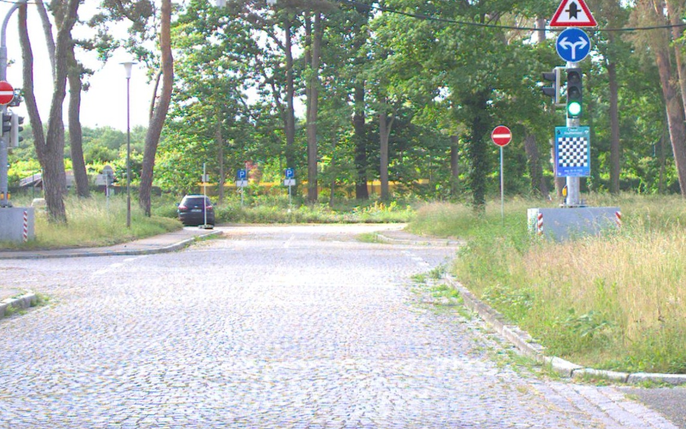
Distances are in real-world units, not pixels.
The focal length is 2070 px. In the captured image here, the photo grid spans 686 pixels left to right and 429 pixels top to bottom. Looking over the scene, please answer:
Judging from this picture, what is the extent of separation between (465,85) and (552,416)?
52.3m

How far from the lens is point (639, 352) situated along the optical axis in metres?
17.9

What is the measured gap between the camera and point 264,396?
48.6 ft

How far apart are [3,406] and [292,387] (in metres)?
2.28

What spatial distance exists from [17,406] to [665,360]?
5.56m

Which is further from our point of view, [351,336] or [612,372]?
[351,336]

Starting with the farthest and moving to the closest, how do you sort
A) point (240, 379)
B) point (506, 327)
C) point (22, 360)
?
point (506, 327), point (22, 360), point (240, 379)

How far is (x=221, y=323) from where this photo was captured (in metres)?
22.9

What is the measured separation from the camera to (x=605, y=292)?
1986cm

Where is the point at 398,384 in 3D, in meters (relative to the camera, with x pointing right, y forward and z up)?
(0.42, 15.85, -1.29)

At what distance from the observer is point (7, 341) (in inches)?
863

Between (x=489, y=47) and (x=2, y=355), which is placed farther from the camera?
(x=489, y=47)

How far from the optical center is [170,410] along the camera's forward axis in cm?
1390

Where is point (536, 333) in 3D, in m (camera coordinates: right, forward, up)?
(2.00, 21.41, -1.22)

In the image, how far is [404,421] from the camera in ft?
43.5

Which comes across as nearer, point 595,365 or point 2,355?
point 595,365

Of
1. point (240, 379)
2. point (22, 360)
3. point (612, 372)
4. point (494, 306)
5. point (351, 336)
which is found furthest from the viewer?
point (494, 306)

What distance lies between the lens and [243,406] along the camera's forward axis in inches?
559

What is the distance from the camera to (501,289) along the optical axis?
28.1 m

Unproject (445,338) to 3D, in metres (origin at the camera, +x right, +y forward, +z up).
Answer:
(1.07, 21.51, -1.28)

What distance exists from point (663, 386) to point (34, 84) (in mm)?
37852

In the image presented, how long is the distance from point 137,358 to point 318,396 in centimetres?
386

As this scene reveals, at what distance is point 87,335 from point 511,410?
8.89 meters
